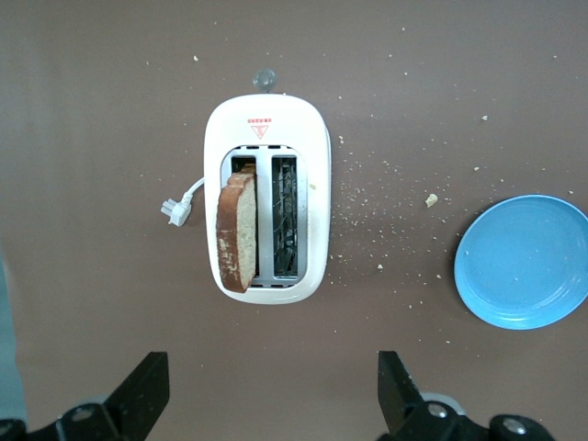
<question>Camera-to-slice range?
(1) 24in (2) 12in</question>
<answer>2</answer>
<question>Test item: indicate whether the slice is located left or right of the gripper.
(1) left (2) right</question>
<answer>1</answer>
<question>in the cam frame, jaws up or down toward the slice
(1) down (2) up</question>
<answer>2</answer>
